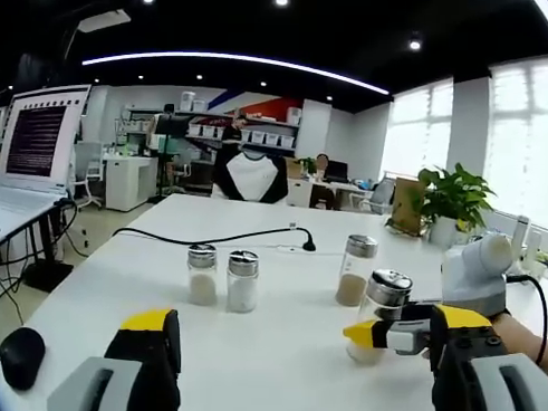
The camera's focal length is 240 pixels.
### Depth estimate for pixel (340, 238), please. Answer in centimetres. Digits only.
77.0

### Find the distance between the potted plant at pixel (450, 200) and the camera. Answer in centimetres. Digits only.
73.3

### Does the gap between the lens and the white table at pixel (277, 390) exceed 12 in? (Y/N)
N

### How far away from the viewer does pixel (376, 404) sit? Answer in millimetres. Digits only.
166

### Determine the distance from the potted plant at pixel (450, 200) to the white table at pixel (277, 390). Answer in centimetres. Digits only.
90.5

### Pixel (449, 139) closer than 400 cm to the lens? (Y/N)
Y

